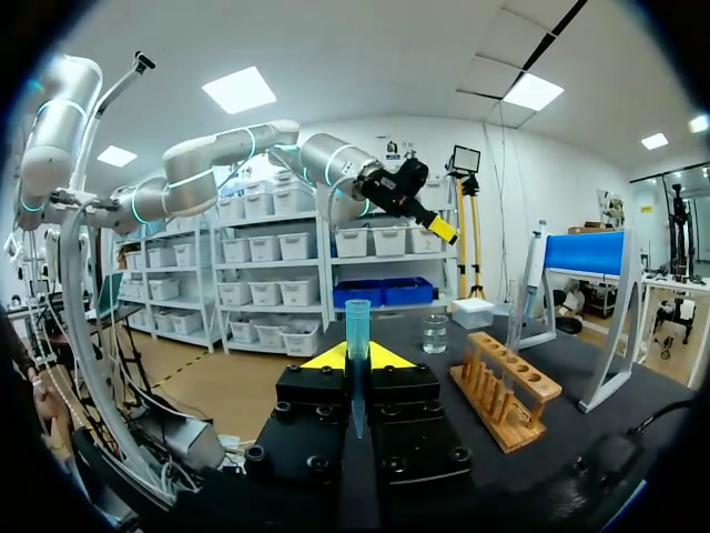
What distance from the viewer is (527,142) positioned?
234.9cm

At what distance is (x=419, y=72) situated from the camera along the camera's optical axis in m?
1.605

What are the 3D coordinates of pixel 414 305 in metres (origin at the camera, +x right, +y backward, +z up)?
(0.458, -1.907, -0.391)

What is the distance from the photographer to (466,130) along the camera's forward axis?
7.855 ft

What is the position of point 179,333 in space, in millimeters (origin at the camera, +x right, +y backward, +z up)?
(-2246, -2160, -925)

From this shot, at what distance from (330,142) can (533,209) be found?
3.028 metres

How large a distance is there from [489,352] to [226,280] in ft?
9.474

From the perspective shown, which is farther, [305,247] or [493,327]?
[305,247]

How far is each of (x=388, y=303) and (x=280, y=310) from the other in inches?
38.54

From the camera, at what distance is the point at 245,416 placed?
112.9 cm

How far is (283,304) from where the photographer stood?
2086mm

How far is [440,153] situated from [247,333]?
9.476 ft

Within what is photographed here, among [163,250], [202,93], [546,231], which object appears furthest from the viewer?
[163,250]

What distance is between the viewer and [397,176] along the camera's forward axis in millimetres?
388

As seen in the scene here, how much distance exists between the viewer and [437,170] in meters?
2.430

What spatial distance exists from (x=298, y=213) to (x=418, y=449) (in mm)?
2073

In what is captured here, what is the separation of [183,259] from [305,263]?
1.485 m

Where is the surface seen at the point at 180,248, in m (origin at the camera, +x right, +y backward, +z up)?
(-2.013, -2.059, 0.124)

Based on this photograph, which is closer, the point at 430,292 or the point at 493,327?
the point at 493,327

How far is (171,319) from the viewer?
220.4cm

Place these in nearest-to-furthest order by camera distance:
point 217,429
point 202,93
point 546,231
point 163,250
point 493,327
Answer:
1. point 546,231
2. point 493,327
3. point 217,429
4. point 202,93
5. point 163,250

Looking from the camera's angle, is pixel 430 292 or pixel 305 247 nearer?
pixel 430 292

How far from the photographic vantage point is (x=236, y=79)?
141.0cm
